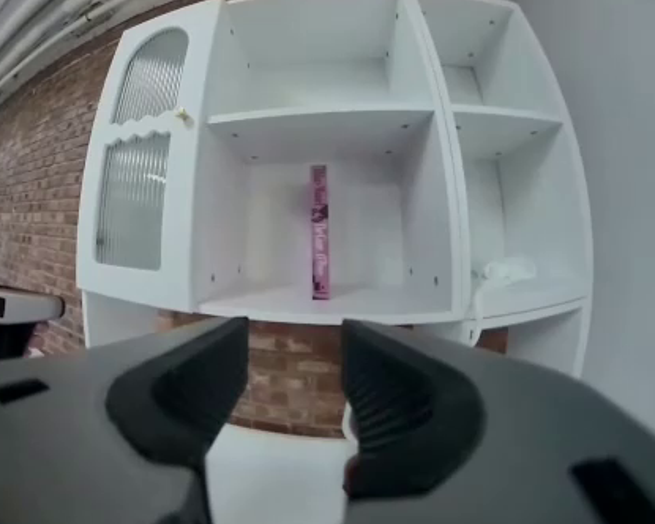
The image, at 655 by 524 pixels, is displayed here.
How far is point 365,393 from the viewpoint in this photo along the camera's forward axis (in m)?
0.091

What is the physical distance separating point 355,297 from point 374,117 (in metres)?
0.320

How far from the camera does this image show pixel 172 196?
1.049 feet

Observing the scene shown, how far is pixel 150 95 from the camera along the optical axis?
0.309 metres

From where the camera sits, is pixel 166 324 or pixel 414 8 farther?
pixel 166 324

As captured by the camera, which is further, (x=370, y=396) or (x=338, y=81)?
(x=338, y=81)

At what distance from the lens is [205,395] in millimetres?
75

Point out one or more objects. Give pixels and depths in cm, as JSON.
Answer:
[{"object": "book", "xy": [318, 232], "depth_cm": 41.2}]

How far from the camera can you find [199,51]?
29.2 centimetres

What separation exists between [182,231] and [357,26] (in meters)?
0.597

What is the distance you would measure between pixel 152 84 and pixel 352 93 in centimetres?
48.6

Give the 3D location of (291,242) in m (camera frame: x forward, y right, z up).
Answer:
(0.570, -0.087, 0.046)

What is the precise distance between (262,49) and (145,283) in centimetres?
61.7

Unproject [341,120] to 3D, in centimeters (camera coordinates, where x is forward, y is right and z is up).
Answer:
(35.2, 2.8, 23.2)

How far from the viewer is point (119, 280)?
1.120 feet

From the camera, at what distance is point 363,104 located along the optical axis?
31.8 cm

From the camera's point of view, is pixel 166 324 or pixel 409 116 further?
pixel 166 324

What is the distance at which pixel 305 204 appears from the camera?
22.07 inches
